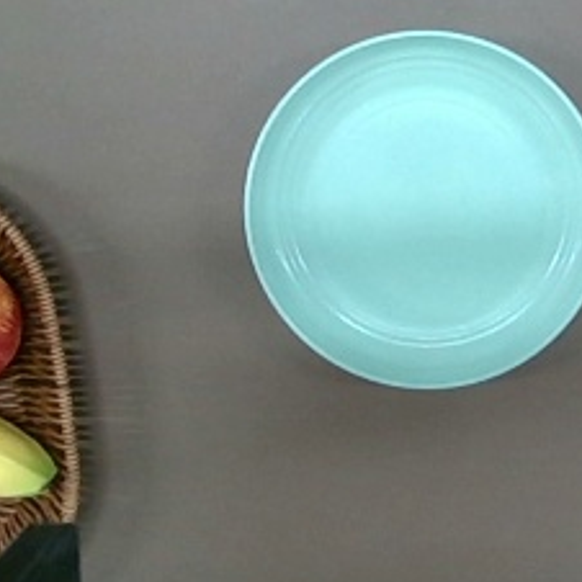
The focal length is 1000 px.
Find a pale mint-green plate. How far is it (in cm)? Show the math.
Position in the image: (423, 191)
Edges: (426, 32), (426, 387)
Span in the image = 387 - 32 = 355 px
Physical span ≈ 19.7 cm
Distance = focal length · physical span / span in the image = 1000 · 19.7 / 355 = 55.5 cm
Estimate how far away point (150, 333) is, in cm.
58.0
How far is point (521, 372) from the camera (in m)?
0.58
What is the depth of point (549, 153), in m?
0.55
